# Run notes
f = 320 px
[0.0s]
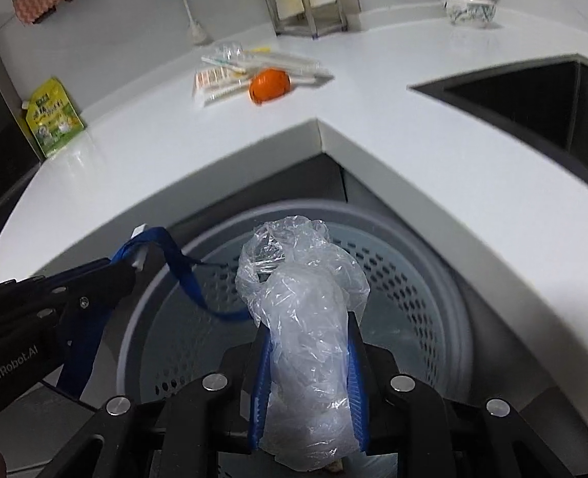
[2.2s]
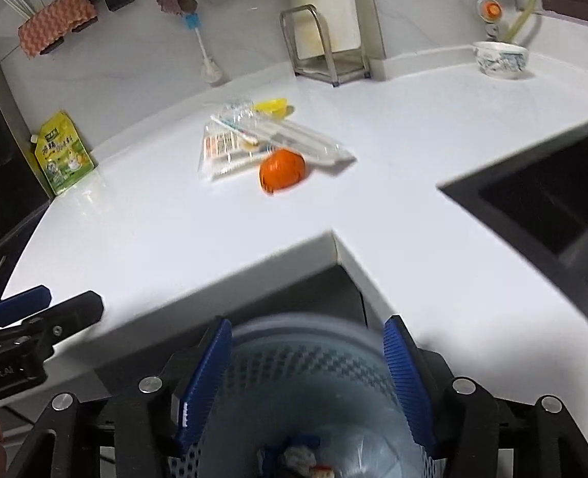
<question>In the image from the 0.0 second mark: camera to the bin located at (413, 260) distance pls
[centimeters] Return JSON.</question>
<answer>{"answer_cm": 21.7}</answer>
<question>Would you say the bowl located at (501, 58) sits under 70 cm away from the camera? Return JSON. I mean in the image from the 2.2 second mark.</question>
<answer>{"answer": true}</answer>
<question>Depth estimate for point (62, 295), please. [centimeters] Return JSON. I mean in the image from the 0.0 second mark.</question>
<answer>{"answer_cm": 10.4}</answer>
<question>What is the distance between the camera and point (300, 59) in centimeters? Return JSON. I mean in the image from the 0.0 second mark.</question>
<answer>{"answer_cm": 33.1}</answer>
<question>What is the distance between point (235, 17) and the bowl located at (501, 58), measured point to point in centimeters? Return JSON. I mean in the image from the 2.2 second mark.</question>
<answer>{"answer_cm": 55.8}</answer>
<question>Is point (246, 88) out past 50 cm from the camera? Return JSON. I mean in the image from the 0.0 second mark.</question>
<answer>{"answer": false}</answer>
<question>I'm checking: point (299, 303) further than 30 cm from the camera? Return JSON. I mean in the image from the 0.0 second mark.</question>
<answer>{"answer": false}</answer>
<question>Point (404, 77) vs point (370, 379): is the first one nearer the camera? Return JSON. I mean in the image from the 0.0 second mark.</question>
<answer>{"answer": false}</answer>
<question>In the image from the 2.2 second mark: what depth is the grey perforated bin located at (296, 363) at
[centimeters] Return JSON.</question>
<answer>{"answer_cm": 29.7}</answer>
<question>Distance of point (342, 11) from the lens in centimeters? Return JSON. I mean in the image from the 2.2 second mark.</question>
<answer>{"answer_cm": 41.0}</answer>
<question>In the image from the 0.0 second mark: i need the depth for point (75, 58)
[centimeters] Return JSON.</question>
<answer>{"answer_cm": 53.1}</answer>
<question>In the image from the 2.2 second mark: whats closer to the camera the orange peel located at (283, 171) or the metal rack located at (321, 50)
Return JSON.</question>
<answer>{"answer": "orange peel"}</answer>
